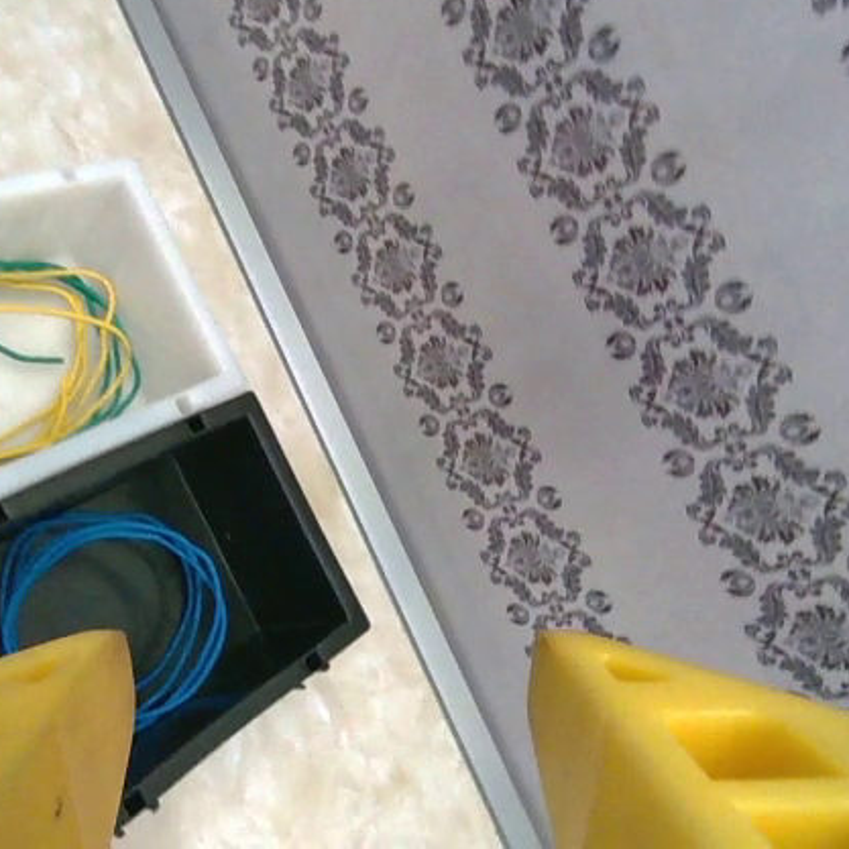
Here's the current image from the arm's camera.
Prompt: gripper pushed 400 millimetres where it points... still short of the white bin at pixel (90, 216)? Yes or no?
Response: no

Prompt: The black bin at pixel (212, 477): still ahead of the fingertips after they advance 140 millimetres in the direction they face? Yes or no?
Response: yes

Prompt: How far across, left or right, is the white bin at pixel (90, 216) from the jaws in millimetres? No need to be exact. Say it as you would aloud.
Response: left by one hundred twelve millimetres

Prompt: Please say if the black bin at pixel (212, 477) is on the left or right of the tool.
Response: left

